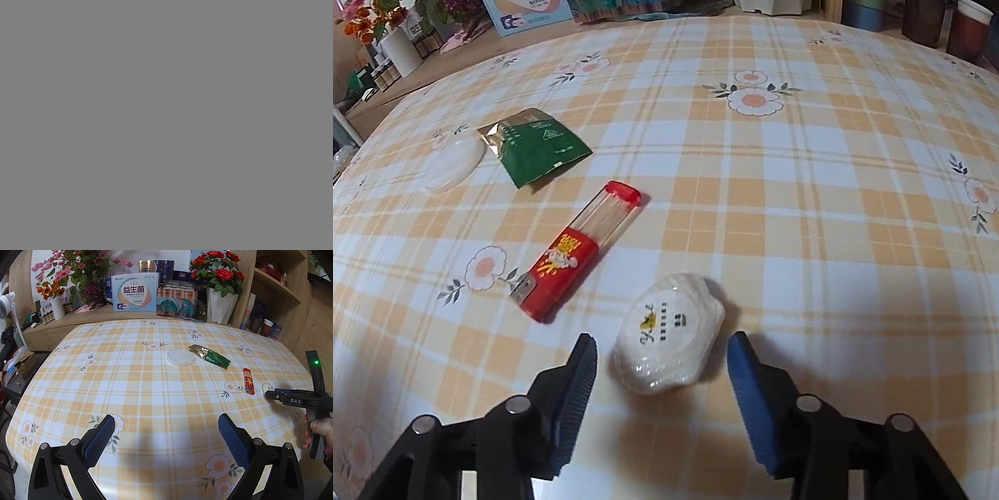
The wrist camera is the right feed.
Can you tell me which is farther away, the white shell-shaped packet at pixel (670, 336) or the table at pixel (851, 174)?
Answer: The table
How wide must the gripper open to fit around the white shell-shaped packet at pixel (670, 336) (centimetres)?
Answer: 3.7 cm
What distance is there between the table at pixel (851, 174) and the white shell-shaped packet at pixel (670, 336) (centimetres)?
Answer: 13.7 cm
